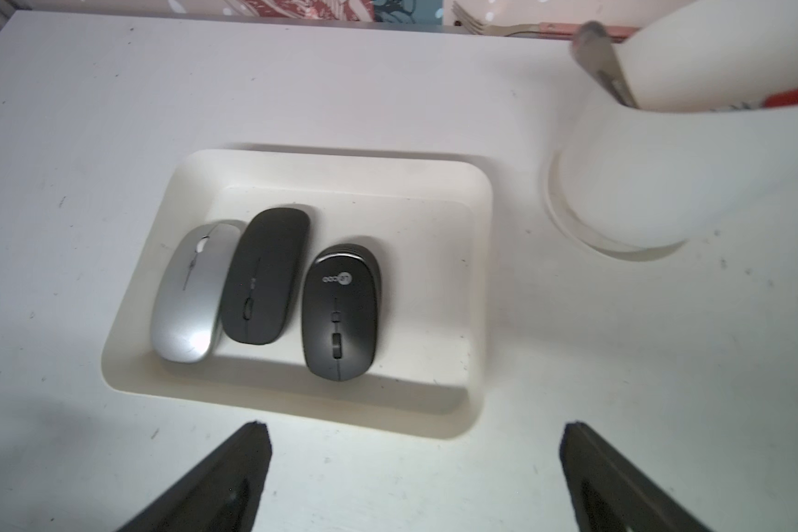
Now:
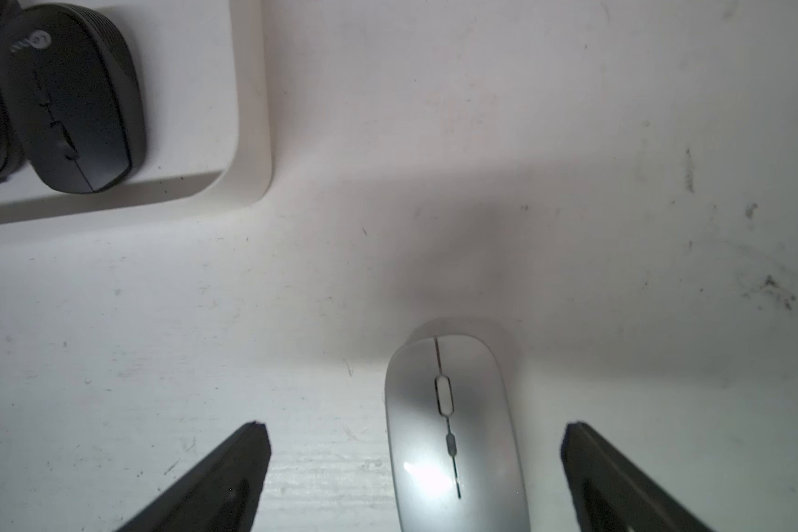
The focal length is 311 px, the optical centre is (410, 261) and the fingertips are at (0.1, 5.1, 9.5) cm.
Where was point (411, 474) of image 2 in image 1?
out of view
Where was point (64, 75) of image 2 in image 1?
[352, 304]
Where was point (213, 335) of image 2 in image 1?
[398, 526]
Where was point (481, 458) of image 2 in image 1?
out of view
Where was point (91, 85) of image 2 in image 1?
[364, 313]
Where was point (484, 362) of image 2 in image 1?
out of view
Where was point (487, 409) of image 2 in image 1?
out of view
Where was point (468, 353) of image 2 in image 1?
out of view
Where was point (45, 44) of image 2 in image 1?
[346, 282]
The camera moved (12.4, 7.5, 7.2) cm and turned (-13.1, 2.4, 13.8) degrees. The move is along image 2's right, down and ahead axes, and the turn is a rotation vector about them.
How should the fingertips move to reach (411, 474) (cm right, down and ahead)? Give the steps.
Match in image 1: out of view, so can't triangulate
Depth by eye ≈ 13.4 cm
Right of the camera ≈ 0.1 cm
Down from the camera ≈ 8.6 cm
Offset = (right, down, depth) - fingertips = (0.1, 8.6, 13.4) - (0.1, 5.1, 9.5) = (0.0, 3.5, 3.9) cm
Between the fingers? no
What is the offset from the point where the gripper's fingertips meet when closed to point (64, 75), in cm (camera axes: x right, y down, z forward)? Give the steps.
Match in image 1: (352, 304)
Lens distortion: small
Without the rotation = (352, 304) rotated by (13.1, -2.4, -13.8) degrees = (343, 247)
Disparity in x = 343 - 64 = 279 px
Pixels from centre = 343 - 410 = -67 px
Depth = (focal length · move right - pixels from centre · move ahead) / disparity = (311 · 12.4 - (-67) · 7.2) / 279 = (3856.4 - (-482.4)) / 279 = 4338.8 / 279 = 15.6 cm
Right of the camera ≈ -17.4 cm
Down from the camera ≈ -8.7 cm
Offset = (right, down, depth) - fingertips = (-17.4, -8.7, 15.6) - (0.1, 5.1, 9.5) = (-17.5, -13.8, 6.1) cm
Between the fingers? no
